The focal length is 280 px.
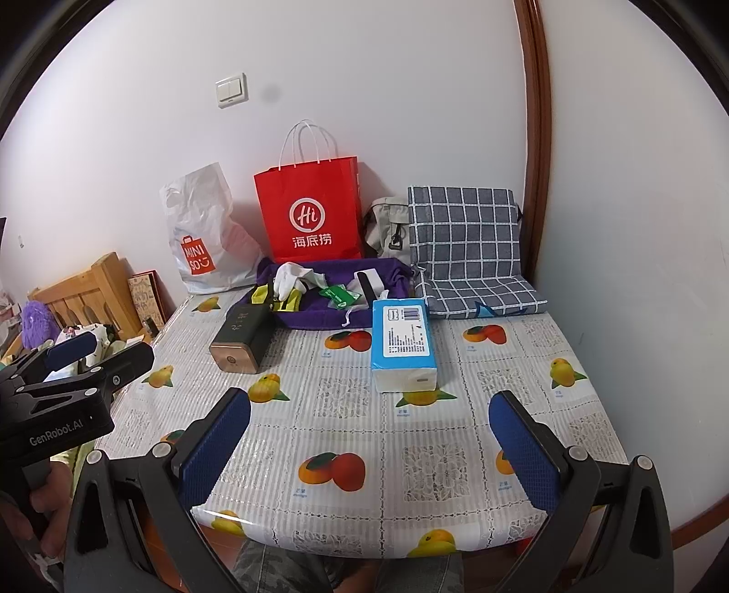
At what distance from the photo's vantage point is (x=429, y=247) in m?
0.585

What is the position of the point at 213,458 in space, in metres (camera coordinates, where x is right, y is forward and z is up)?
(-0.053, 0.074, -0.050)

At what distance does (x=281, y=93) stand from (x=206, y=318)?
0.596 m

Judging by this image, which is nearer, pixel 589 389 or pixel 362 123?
pixel 589 389

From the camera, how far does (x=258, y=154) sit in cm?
62.8

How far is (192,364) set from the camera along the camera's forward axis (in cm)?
46.4

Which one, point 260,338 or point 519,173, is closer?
point 260,338

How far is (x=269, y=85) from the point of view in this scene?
0.517 m

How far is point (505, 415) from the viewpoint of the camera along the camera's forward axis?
0.316ft

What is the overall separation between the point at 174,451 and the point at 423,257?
1.906 feet

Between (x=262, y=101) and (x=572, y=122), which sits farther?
(x=262, y=101)

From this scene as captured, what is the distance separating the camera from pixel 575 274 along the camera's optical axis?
21.88 inches

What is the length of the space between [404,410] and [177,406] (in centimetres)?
38.0

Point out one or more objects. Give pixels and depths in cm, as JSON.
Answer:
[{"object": "dark tin box", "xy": [242, 340], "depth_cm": 42.0}, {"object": "white cloth", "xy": [292, 276], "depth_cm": 55.0}, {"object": "grey checked cushion", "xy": [465, 247], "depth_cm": 59.4}, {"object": "blue tissue pack", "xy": [403, 345], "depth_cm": 39.7}, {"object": "purple cloth bag", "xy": [319, 315], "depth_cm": 51.0}]

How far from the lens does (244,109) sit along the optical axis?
0.548 m

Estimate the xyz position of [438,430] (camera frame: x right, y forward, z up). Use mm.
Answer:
(90, 341, -160)

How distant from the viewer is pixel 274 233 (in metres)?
0.646

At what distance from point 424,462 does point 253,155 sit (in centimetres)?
78.6
